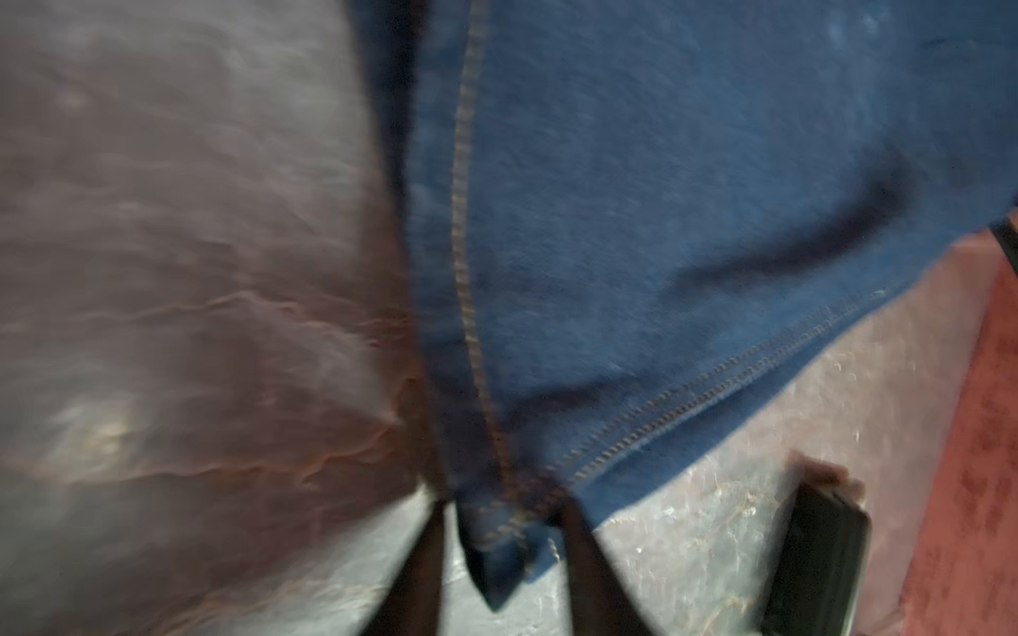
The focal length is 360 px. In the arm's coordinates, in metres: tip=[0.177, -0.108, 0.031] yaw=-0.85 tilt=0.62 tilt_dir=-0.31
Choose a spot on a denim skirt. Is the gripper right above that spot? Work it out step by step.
Denim skirt: pixel (660, 193)
Spot straight below the gripper: (470, 474)
Error right in the image ≈ 0.051 m
Error up in the image ≈ 0.081 m
Image right, in the arm's axes = (cos(yaw), sin(yaw)) = (cos(-0.85), sin(-0.85)) = (0.660, -0.751)
Image up, in the arm's axes = (-sin(yaw), cos(yaw)) = (0.751, 0.660)
Move = error right × image right + error up × image up = 0.051 × (0.660, -0.751) + 0.081 × (0.751, 0.660) = (0.094, 0.015) m
New position = tip + move = (0.177, -0.108) + (0.094, 0.015) = (0.271, -0.093) m
Distance to move = √(0.094² + 0.015²) = 0.095 m
Lined up (within 0.02 m)? 0.095 ≥ 0.02, so no
